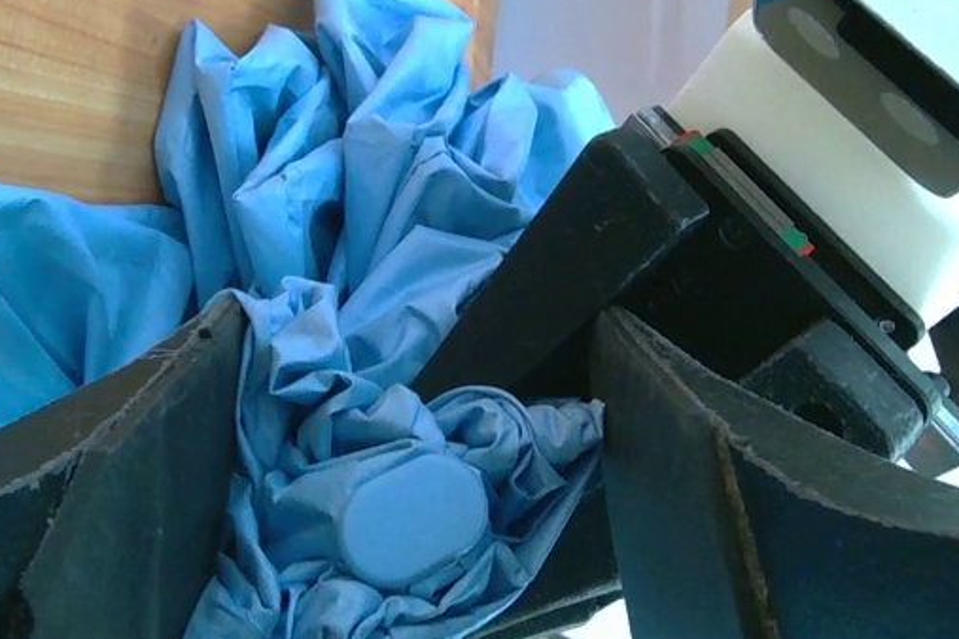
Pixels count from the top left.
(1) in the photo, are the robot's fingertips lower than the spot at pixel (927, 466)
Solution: no
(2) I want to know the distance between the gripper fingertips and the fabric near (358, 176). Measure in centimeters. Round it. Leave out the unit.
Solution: 6
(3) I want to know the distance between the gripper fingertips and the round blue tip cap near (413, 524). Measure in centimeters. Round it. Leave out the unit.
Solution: 4
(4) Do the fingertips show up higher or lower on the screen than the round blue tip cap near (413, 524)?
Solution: higher
